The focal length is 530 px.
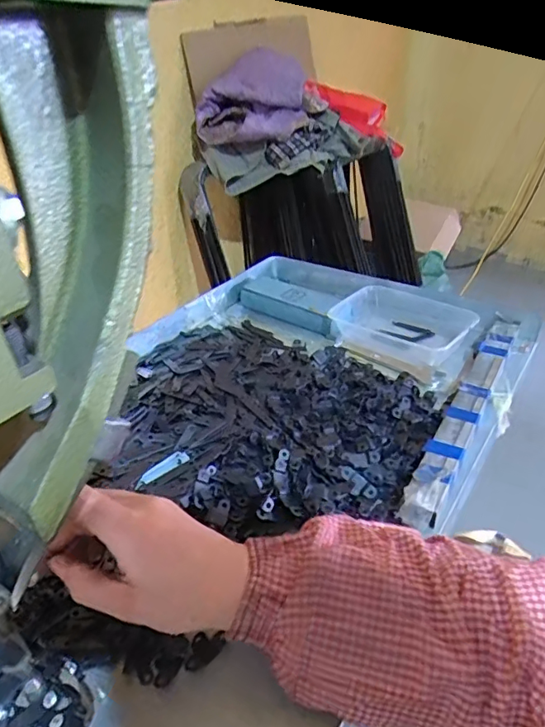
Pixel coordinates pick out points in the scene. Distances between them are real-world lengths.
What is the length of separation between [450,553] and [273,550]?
0.116 metres

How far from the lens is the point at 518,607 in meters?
0.301

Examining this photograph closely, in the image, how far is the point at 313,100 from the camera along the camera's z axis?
1.392 meters

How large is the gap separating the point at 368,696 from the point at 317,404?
0.933 feet

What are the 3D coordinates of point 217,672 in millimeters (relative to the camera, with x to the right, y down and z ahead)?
(-35, 197, 336)

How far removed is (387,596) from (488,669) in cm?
6.3

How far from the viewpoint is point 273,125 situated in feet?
4.542

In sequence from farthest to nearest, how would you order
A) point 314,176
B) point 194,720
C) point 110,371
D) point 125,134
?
point 314,176 > point 194,720 > point 110,371 > point 125,134

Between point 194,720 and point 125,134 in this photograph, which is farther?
point 194,720

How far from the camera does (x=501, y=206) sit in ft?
8.547

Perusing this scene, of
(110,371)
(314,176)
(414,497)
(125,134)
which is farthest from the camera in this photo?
(314,176)

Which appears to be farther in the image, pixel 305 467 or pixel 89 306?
pixel 305 467

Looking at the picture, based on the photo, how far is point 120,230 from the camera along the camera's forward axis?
223mm

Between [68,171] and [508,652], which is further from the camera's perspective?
[508,652]

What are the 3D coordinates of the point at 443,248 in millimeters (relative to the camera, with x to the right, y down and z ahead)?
(857, -579, 2644)

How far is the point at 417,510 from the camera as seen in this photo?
0.422 metres

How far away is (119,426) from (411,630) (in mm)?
203

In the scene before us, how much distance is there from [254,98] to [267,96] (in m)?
0.034

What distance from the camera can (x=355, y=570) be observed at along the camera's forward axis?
321 mm

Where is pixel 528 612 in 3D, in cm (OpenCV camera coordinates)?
(14.5, 14.1, 29.8)

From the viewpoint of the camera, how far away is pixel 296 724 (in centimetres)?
30.9

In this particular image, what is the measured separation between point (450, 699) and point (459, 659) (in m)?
0.021

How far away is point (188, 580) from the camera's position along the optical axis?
1.011ft
